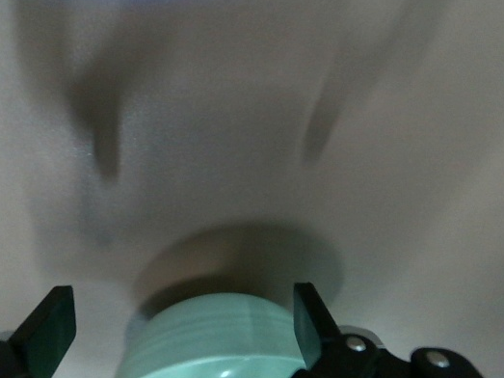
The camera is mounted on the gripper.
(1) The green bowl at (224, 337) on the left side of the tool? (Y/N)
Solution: N
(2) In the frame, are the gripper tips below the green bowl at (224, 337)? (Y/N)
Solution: N
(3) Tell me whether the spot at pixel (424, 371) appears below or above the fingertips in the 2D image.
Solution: Below
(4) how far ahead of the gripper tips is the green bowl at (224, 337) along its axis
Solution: About 15 mm
